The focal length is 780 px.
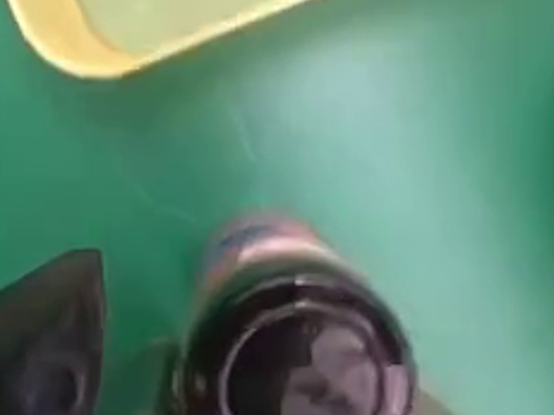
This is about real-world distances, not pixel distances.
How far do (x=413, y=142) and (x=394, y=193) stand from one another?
18 mm

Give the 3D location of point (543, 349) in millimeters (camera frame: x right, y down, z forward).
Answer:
(89, 47, 263)

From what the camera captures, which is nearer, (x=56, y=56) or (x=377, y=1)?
(x=56, y=56)

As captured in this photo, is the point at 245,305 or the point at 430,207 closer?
the point at 245,305

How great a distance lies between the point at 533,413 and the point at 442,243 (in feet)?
0.217

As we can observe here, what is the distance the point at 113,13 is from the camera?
9.34 inches

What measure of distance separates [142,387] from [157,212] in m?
0.055

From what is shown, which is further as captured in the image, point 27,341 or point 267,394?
point 267,394

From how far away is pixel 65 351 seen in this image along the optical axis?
91mm

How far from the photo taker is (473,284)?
25.9 centimetres

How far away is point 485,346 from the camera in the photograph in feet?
0.858

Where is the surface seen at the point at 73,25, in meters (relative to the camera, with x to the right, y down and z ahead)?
(-0.060, -0.054, 0.225)

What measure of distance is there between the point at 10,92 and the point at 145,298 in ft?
0.252

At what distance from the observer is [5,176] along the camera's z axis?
9.53 inches

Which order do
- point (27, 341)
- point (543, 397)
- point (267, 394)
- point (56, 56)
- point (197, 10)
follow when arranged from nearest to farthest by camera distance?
1. point (27, 341)
2. point (267, 394)
3. point (56, 56)
4. point (197, 10)
5. point (543, 397)

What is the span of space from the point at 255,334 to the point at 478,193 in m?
0.132

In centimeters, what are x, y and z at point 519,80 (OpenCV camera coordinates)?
(8.0, -4.2, 25.4)

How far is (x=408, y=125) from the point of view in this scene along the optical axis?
252mm

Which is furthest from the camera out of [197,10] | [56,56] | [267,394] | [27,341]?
[197,10]

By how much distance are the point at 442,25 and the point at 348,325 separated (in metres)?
0.136

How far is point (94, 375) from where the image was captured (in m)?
0.104

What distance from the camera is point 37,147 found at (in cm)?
24.2

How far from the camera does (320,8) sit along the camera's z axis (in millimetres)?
246
